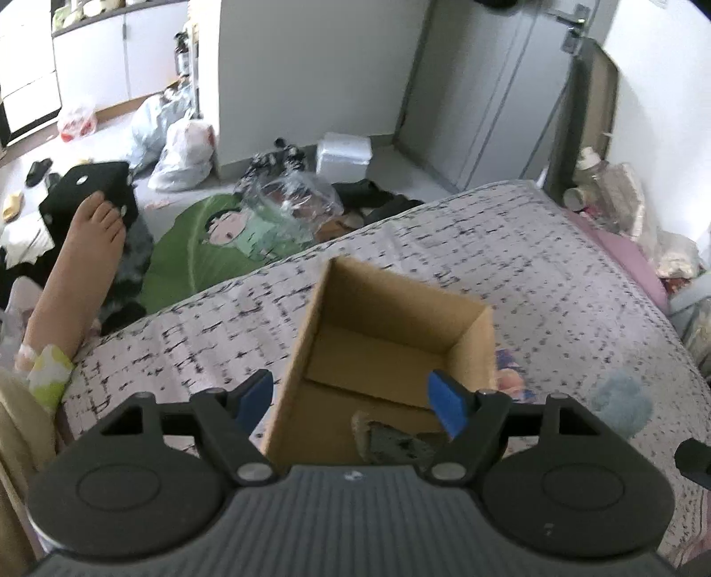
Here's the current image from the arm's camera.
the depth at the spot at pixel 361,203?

1158 millimetres

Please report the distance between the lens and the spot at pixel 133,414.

75 millimetres

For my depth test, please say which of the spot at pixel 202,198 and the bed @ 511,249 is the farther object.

the spot at pixel 202,198

